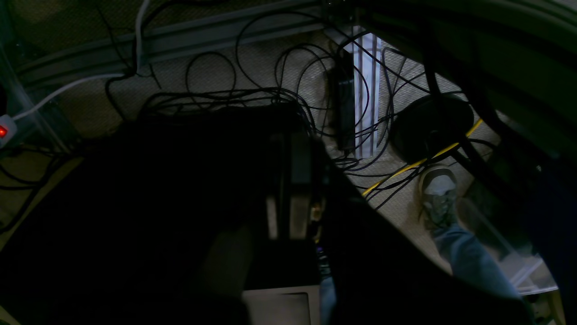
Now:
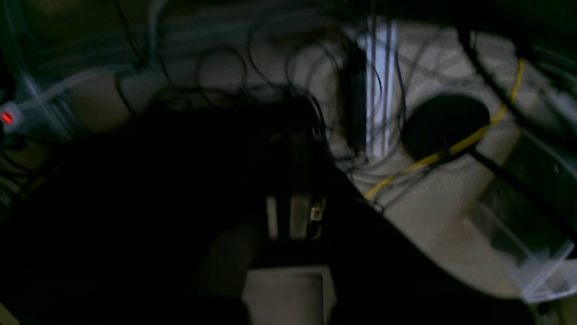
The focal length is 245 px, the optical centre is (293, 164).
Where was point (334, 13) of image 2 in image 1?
[320, 22]
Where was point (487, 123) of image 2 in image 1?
[471, 125]
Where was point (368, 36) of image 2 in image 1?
[354, 43]
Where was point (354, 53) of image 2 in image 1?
[342, 59]
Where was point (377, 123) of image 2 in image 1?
[365, 125]
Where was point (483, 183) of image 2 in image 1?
[468, 181]
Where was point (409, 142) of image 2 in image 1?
[397, 144]
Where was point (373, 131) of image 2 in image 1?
[362, 133]
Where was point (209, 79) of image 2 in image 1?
[199, 84]
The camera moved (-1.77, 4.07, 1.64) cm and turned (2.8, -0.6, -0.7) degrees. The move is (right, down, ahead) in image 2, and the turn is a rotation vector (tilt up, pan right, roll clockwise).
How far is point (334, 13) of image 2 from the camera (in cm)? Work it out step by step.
Same point in image 1: (320, 22)
Lens distortion: small
Corrected for the turn = (320, 22) rotated by (-2.8, 0.6, 0.7) degrees = (323, 38)
Shift in y = 38 − 13 = 25 px
Pixels from centre = 38 − 164 = -126 px
Depth = (focal length × move down − pixels from centre × move ahead) / shift = (245 × 4.07 − (-126) × 1.64) / 25 = (997.15 − (-206.64)) / 25 = 1203.79 / 25 = 48.2 cm
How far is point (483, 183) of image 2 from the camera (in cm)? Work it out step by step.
Same point in image 1: (468, 181)
Lens distortion: small
Corrected for the turn = (468, 181) rotated by (-2.8, 0.6, 0.7) degrees = (472, 195)
Shift in y = 195 − 183 = 12 px
Pixels from centre = 195 − 164 = 31 px
Depth = (focal length × move down − pixels from centre × move ahead) / shift = (245 × 4.07 − 31 × 1.64) / 12 = (997.15 − 50.84) / 12 = 946.31 / 12 = 78.9 cm
